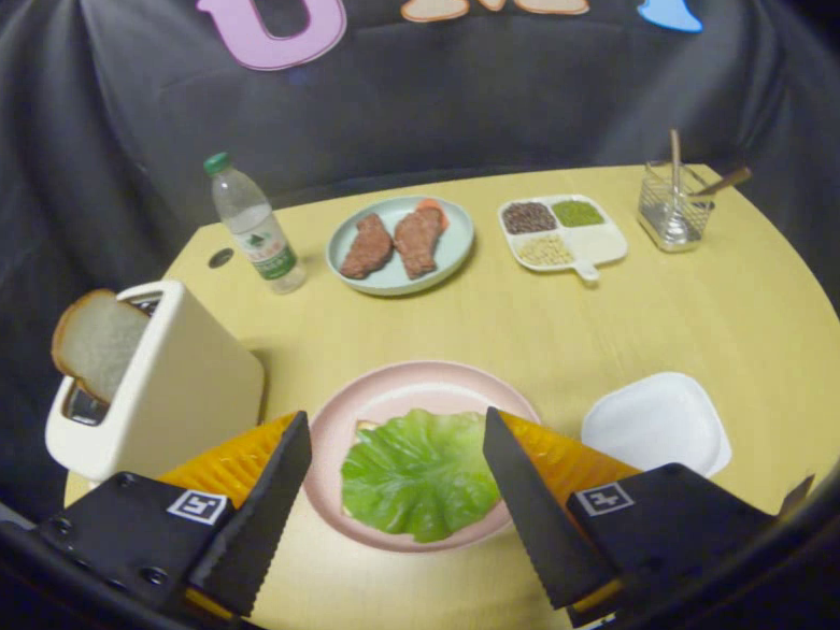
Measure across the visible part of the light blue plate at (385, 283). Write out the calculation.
True size ≈ 21.8 cm
Edge pixels: (327, 259), (474, 232)
Size in the image = √((474 - 327)² + (259 - 232)²) = 149 px
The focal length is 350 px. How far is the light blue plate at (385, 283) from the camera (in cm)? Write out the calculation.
Depth = focal length · true size / size in the image = 350 · 21.8 / 149 = 51.2 cm
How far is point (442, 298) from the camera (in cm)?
43.4
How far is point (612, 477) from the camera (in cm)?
7.6
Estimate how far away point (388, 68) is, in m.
0.58
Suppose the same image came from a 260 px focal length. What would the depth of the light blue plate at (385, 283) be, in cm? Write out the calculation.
Depth = focal length · true size / size in the image = 260 · 21.8 / 149 = 38.0 cm
